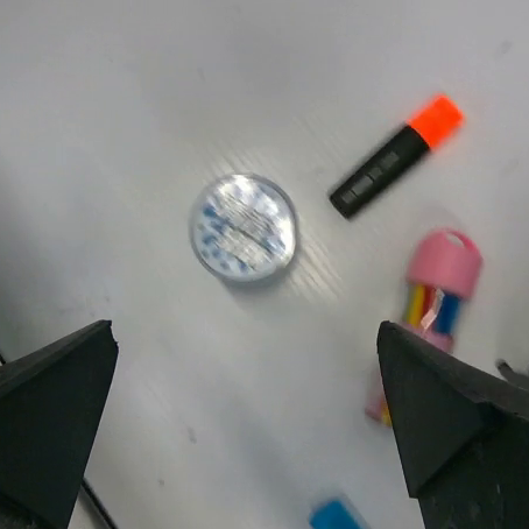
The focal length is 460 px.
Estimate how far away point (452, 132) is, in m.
0.315
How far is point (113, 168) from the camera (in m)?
0.343
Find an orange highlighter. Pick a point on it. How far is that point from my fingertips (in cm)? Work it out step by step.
Where the fingertips would meet: pixel (245, 332), depth ≈ 14.9 cm
Orange highlighter: pixel (437, 120), depth ≈ 31.2 cm
Ahead = object depth − fingertip depth = 31.2 − 14.9 = 16.3 cm
Right of the fingertips ≈ 12.5 cm
Down from the fingertips ≈ -12.4 cm
Distance = √(ahead² + right² + down²) = √(16.3² + 12.5² + (-12.4)²) = 24.0 cm
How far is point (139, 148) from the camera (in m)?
0.342
